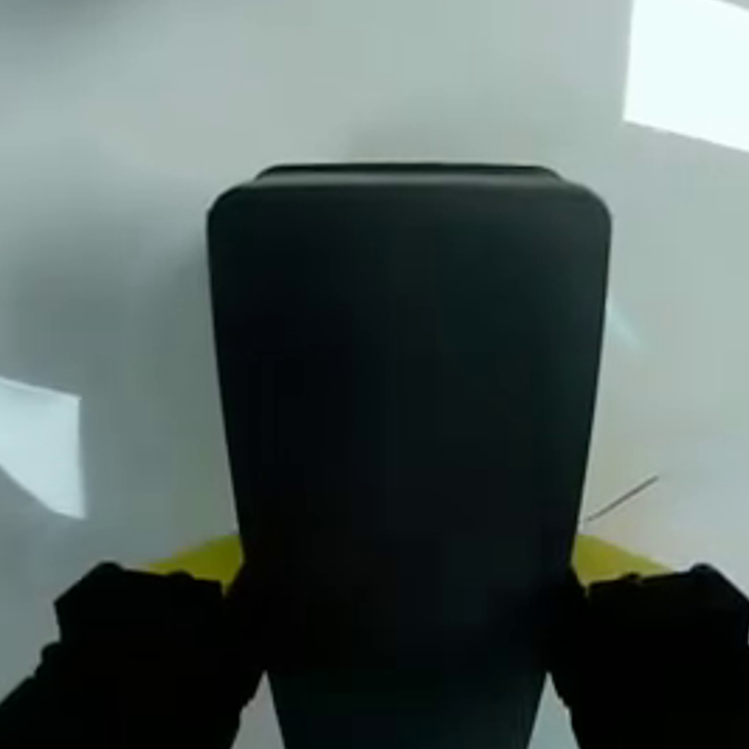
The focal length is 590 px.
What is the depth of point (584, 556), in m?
0.092
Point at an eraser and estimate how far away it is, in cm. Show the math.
Position in the image: (409, 451)
Edges: (232, 468), (584, 468)
Span in the image = 584 - 232 = 352 px
True span ~ 4.9 cm
Distance from the camera = focal length * true span / span in the image = 590 * 4.9 / 352 = 8.2 cm
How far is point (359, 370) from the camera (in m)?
0.073
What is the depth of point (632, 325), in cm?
10.6
